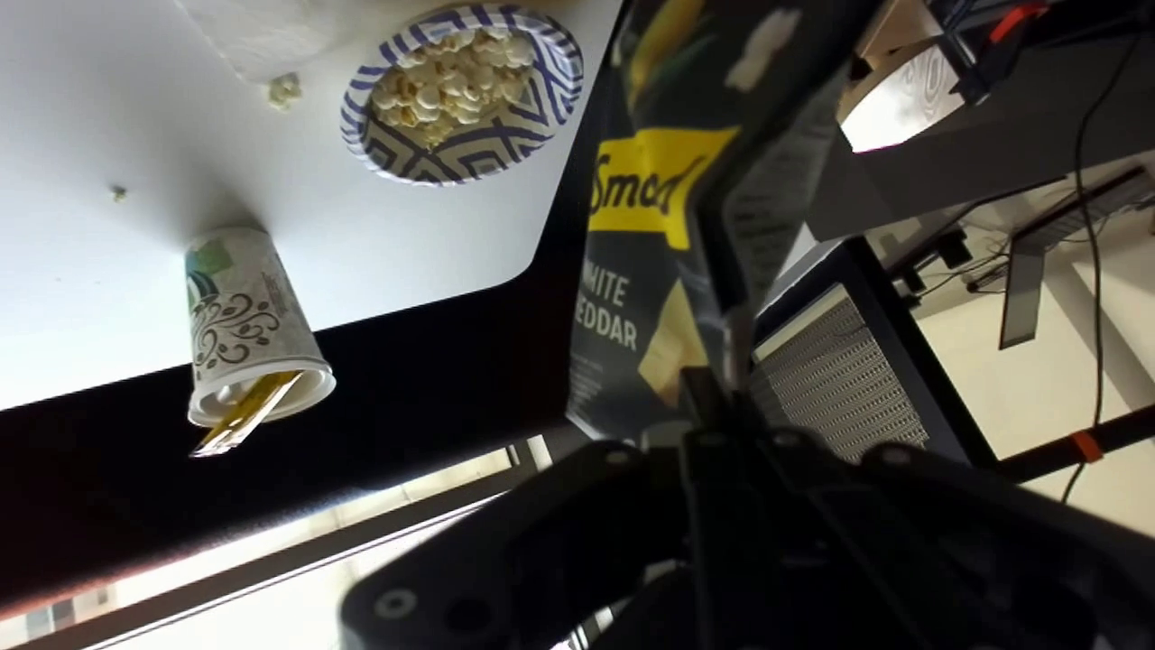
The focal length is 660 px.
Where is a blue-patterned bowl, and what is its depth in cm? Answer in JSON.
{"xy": [487, 145], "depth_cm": 46.1}
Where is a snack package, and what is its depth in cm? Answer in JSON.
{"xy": [727, 66], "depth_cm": 13.8}
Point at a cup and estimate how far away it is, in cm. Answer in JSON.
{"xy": [254, 341], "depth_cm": 43.3}
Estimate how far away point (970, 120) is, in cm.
88.0
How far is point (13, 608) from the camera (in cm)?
92.4
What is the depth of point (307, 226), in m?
0.501
